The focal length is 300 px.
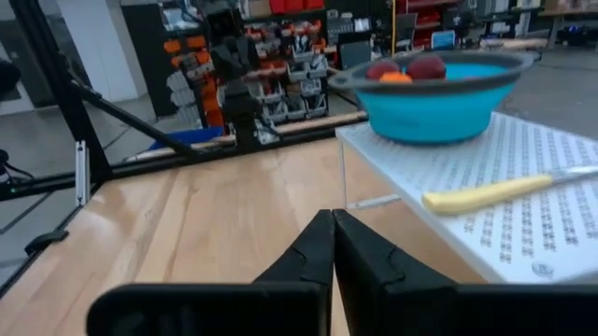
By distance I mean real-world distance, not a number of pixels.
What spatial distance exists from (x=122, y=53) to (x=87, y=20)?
0.629 m

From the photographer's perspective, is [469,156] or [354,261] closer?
[354,261]

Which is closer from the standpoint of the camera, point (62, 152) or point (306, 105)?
point (306, 105)

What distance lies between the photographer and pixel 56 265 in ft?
1.519

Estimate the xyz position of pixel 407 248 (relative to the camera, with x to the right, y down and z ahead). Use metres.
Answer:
(0.142, 0.104, 0.401)

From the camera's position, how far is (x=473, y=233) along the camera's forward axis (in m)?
0.209

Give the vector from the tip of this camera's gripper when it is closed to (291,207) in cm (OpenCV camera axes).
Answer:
(-2.7, 4.6, 41.8)

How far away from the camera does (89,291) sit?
1.316 ft

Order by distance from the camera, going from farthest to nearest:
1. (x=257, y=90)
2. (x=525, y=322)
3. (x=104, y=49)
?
(x=104, y=49), (x=257, y=90), (x=525, y=322)

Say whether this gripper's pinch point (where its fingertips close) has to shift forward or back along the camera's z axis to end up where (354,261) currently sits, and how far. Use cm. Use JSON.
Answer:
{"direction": "back", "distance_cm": 3.7}

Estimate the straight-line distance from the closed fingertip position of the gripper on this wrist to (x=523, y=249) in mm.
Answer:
157

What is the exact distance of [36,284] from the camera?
428mm

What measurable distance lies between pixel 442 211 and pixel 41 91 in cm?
606.3

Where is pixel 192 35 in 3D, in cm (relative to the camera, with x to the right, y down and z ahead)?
(-89.1, -111.6, 249.9)

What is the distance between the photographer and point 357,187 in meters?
0.560

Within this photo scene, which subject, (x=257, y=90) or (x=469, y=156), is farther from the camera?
(x=257, y=90)

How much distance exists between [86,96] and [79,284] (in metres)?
0.437

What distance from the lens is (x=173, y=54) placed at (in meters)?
2.632

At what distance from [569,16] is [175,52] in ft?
19.871

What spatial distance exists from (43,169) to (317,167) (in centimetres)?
341.3

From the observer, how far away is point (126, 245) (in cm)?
48.5

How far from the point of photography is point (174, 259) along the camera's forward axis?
0.439m

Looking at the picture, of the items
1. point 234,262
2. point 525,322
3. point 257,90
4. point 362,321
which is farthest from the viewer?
point 257,90

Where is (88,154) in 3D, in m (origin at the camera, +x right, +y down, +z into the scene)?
(-0.488, -0.037, 0.692)

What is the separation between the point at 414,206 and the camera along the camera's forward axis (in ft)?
0.863

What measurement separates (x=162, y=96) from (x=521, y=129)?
4.861 metres

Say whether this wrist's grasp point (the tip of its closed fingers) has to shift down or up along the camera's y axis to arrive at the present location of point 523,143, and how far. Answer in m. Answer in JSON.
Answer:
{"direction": "up", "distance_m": 0.048}
